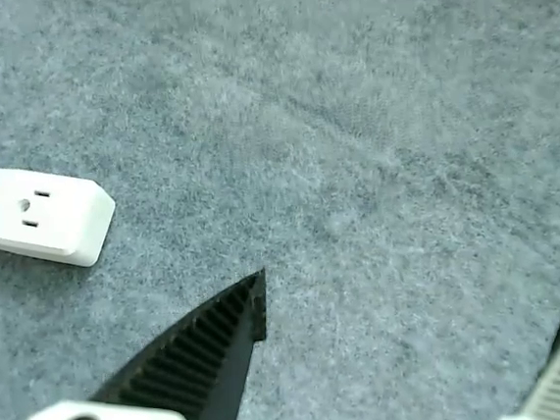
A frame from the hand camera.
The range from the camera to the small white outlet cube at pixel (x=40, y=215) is 6.3 inches.
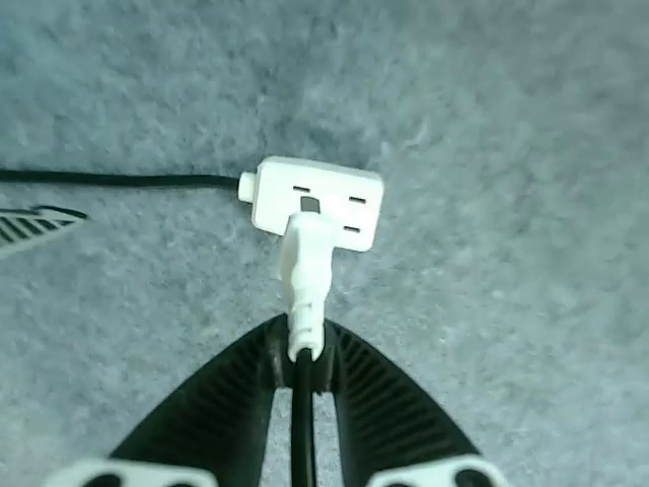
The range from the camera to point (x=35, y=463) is 9.6 inches.
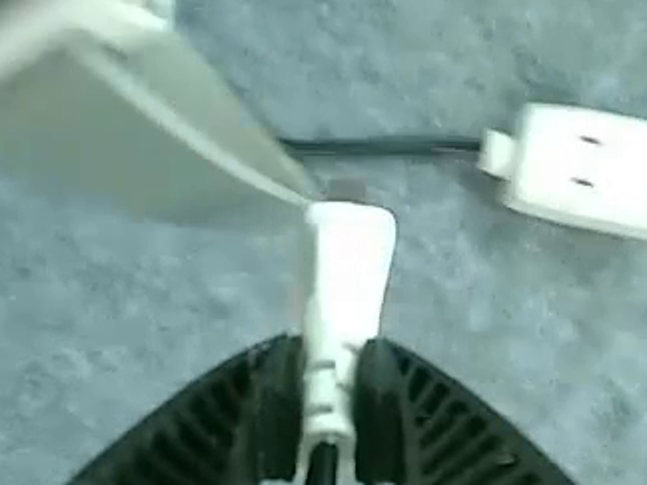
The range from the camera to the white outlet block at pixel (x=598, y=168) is 9.1 inches.
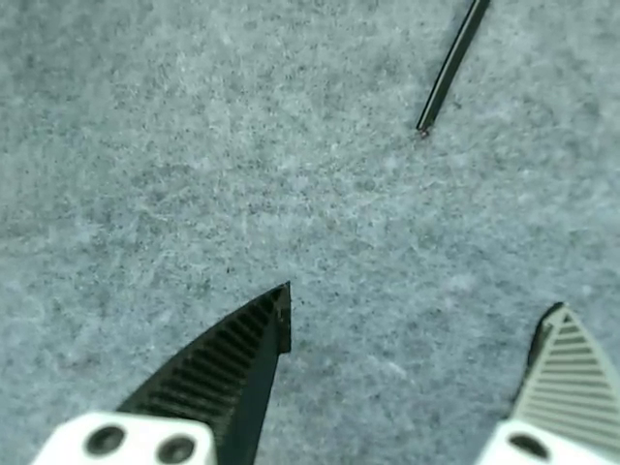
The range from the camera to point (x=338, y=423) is 5.0 inches.
